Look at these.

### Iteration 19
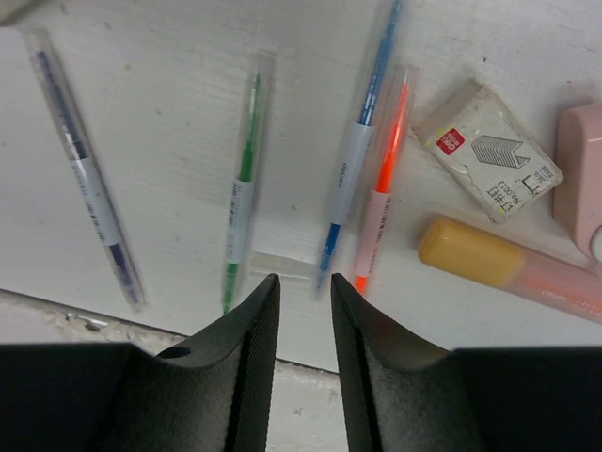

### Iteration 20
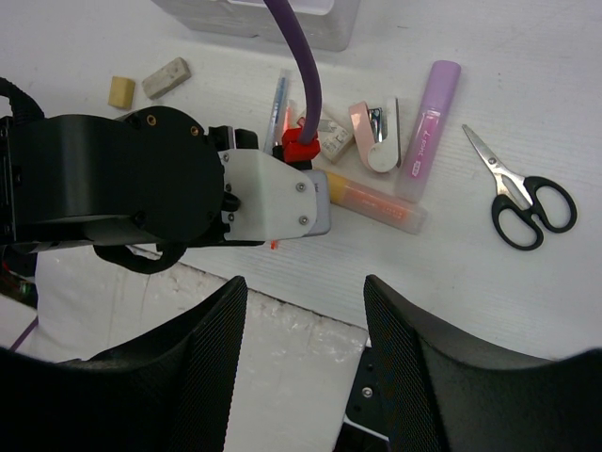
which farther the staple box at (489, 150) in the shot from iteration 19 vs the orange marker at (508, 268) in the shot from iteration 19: The orange marker
